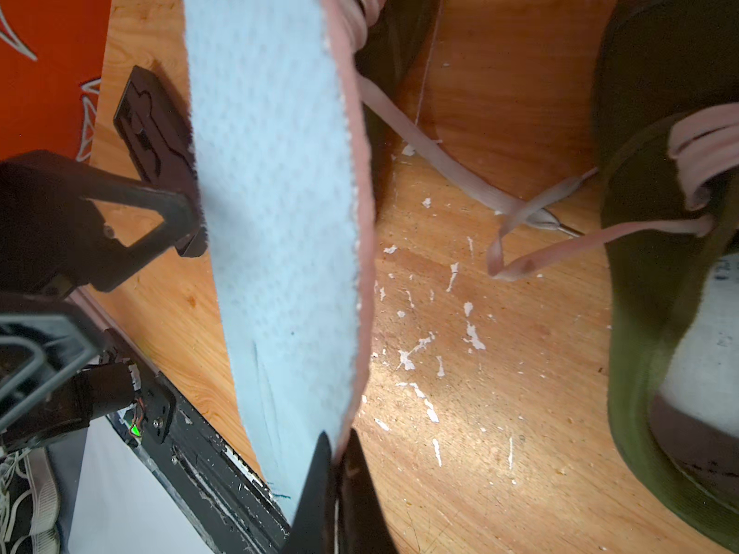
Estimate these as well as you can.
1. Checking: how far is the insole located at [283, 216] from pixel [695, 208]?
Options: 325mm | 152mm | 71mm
152mm
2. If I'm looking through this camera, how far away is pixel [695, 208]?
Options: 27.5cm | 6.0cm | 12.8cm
12.8cm
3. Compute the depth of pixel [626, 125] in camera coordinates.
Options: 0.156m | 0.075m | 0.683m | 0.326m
0.156m
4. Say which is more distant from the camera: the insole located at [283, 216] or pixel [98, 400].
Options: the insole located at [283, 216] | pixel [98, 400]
pixel [98, 400]
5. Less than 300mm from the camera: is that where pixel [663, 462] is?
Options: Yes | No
Yes
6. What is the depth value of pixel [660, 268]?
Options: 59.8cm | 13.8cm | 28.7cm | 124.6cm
13.8cm
